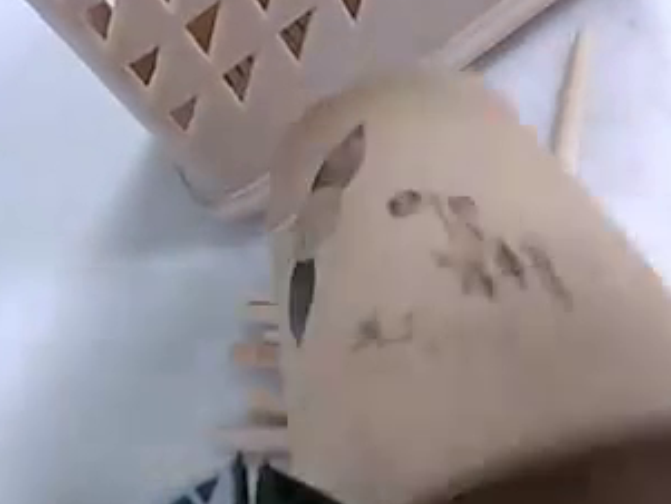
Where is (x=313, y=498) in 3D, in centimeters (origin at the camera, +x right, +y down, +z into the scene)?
(-0.3, 3.0, 12.2)

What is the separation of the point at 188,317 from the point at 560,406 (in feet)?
0.487

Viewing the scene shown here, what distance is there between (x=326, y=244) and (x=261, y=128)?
0.302 feet

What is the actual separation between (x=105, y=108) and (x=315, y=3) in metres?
0.106

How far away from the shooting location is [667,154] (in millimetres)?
219

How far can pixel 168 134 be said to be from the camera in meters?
0.228

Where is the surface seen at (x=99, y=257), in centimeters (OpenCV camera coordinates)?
(-6.4, 0.2, 27.3)

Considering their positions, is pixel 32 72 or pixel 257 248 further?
pixel 32 72

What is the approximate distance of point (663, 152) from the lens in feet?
0.722

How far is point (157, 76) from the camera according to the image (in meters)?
0.216

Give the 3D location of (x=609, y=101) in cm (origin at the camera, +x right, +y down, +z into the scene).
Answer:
(6.2, -3.4, 23.2)

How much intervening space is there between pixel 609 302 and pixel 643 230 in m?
0.092

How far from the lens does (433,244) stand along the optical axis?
0.443 feet

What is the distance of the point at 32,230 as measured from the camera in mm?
289

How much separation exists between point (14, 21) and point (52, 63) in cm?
3.3

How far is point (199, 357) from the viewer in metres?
0.242

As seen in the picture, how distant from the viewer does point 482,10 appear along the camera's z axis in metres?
0.242

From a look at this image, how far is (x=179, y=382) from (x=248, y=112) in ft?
0.218

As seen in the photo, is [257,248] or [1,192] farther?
[1,192]

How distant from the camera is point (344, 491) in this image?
0.127 metres
